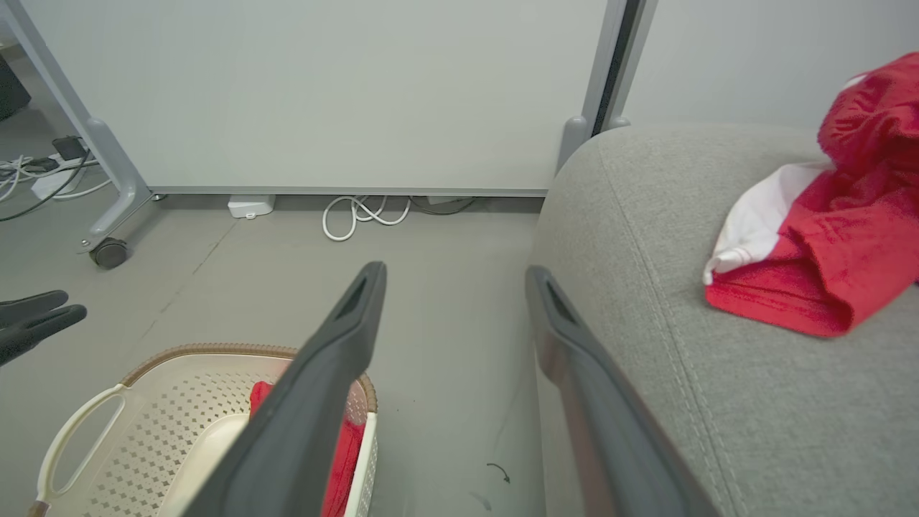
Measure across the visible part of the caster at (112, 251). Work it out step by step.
Real size ~ 6.6 cm
Opposite edges: (97, 264), (124, 241)
Size in the image = sqrt((124 - 97)**2 + (264 - 241)**2) = 35 px
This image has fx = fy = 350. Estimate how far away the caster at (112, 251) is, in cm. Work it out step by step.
Depth = focal length * real size / size in the image = 350 * 6.6 / 35 = 66.0 cm
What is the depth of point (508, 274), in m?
0.680
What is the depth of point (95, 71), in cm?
59.7
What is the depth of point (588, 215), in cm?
31.5
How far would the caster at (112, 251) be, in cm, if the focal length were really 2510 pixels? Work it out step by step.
Depth = focal length * real size / size in the image = 2510 * 6.6 / 35 = 473.3 cm
